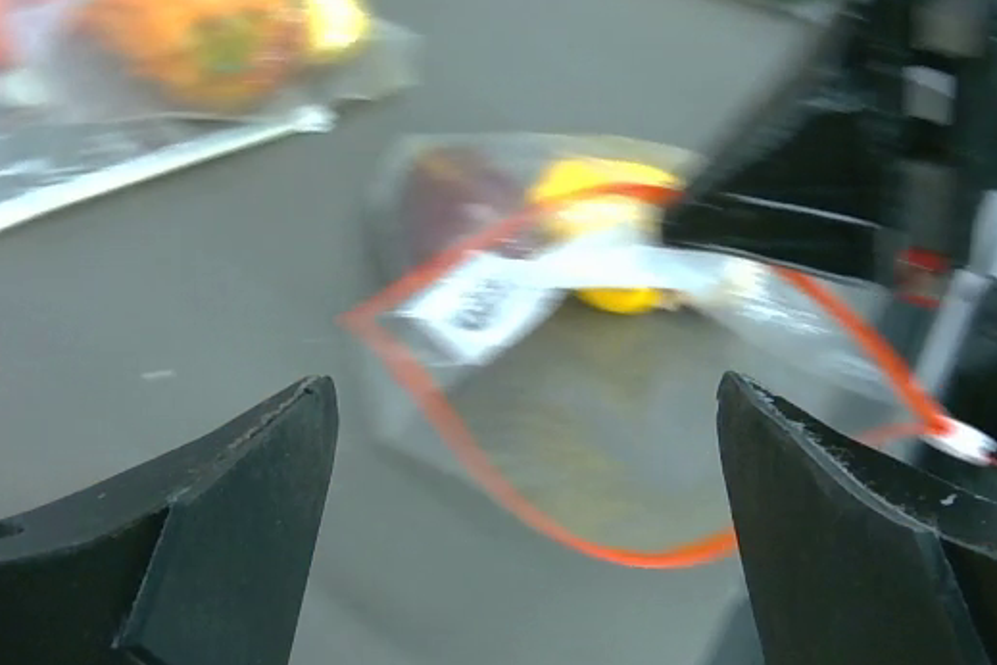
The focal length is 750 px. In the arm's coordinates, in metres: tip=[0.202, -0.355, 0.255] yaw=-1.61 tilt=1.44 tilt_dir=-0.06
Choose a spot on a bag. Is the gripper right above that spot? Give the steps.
Bag: pixel (567, 433)
Spot straight below the gripper: (452, 608)
Error right in the image ≈ 0.056 m
Error up in the image ≈ 0.088 m
Image right, in the arm's axes = (cos(yaw), sin(yaw)) = (cos(-1.61), sin(-1.61)) = (-0.039, -0.999)
Image up, in the arm's axes = (-sin(yaw), cos(yaw)) = (0.999, -0.039)
Move = error right * image right + error up * image up = 0.056 * (-0.039, -0.999) + 0.088 * (0.999, -0.039) = (0.086, -0.059) m
Target = tip + move = (0.202, -0.355) + (0.086, -0.059) = (0.288, -0.414) m
Length of the move = sqrt(0.086^2 + (-0.059)^2) = 0.104 m
Lined up (within 0.02 m)? 0.104 >= 0.02, so no
